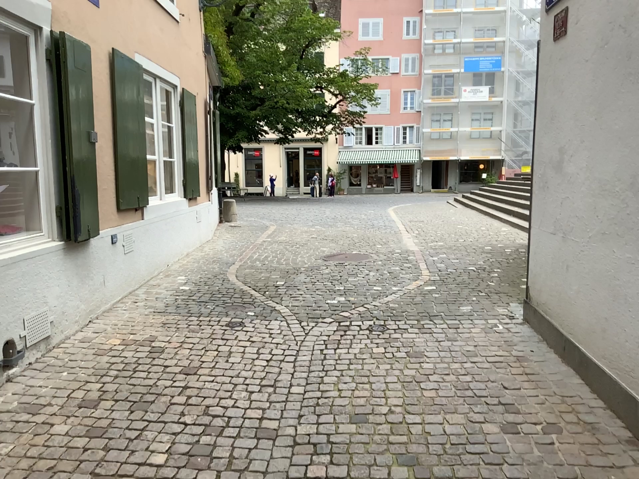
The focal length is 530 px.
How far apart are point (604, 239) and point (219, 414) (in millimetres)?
2360

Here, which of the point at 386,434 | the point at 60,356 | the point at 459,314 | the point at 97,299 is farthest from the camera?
the point at 459,314

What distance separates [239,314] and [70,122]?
6.95ft

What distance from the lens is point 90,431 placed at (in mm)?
2752

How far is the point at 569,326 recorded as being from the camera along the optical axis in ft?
11.4

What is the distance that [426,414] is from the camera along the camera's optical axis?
2922mm

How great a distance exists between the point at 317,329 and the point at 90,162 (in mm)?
2256

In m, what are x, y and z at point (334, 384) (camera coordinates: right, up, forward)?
(0.13, -0.92, 3.39)

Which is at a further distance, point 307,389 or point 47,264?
point 47,264

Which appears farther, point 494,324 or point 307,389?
point 494,324

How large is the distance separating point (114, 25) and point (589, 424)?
16.2 feet

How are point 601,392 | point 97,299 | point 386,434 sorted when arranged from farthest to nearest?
point 97,299, point 601,392, point 386,434

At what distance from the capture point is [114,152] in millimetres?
4898

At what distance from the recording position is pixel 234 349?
3.99 metres

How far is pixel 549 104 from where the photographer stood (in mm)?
3818

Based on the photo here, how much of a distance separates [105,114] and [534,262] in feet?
12.3

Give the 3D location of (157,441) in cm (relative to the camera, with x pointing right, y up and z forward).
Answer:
(-79, -101, 267)

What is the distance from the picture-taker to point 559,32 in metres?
3.64

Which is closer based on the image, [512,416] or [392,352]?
[512,416]

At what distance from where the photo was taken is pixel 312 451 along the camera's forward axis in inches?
103

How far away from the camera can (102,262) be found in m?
4.50

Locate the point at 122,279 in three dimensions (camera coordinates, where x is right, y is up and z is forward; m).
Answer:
(-1.76, -0.36, 4.87)

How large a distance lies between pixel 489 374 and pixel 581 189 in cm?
131
